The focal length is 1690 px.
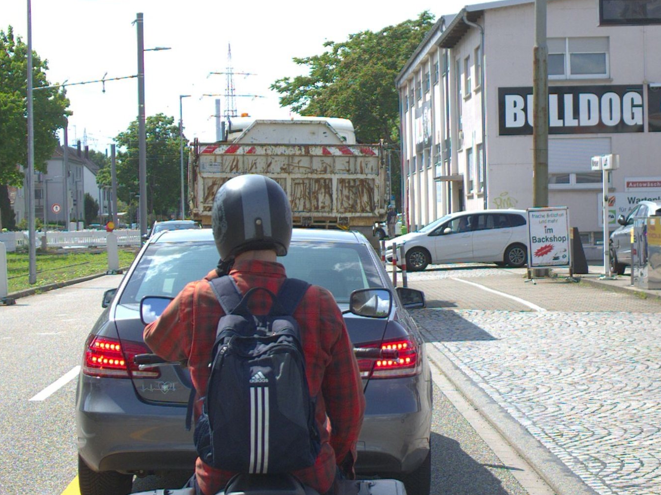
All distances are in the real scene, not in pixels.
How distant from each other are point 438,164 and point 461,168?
1311cm

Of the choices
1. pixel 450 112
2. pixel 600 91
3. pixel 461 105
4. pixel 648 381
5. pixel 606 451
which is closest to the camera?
pixel 606 451

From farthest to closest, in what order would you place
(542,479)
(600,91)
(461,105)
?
(461,105)
(600,91)
(542,479)

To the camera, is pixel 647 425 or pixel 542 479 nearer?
pixel 542 479

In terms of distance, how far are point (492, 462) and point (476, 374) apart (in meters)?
5.37

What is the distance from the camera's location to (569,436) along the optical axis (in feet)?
38.1

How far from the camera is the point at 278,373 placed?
15.1ft

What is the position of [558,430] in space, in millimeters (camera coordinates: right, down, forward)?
(1606, 1282, 11932)

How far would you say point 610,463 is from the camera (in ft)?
33.7

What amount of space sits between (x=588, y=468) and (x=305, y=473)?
231 inches

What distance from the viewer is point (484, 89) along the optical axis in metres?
55.8

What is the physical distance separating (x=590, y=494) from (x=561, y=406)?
4.03m

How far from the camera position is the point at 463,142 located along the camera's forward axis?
6378cm

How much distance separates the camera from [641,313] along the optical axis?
23.6 meters

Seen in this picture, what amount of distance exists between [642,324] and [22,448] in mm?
12166

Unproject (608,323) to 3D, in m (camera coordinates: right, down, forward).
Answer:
(3.64, 0.99, 22.13)

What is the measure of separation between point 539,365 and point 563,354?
114 centimetres

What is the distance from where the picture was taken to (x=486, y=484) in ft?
32.0

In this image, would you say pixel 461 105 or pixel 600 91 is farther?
pixel 461 105

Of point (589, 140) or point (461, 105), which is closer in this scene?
point (589, 140)

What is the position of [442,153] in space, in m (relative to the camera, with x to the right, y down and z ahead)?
(4.80, -4.01, 72.42)

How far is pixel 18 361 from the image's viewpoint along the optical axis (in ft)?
58.6

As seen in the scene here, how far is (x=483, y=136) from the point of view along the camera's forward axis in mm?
55630
